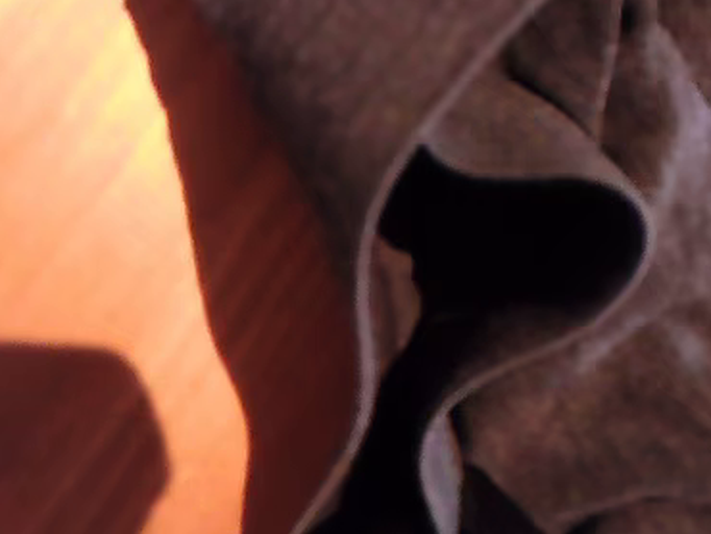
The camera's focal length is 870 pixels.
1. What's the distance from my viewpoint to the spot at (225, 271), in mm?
Roughly 134 mm.
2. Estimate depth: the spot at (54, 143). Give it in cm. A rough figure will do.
Close to 13 cm.
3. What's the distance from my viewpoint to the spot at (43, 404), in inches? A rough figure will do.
5 in, roughly.
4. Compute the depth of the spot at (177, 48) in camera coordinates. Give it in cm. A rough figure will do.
Somewhere near 13 cm.
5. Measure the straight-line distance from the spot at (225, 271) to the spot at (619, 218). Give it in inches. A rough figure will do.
2 in or so.
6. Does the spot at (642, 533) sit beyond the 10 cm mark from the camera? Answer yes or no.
yes
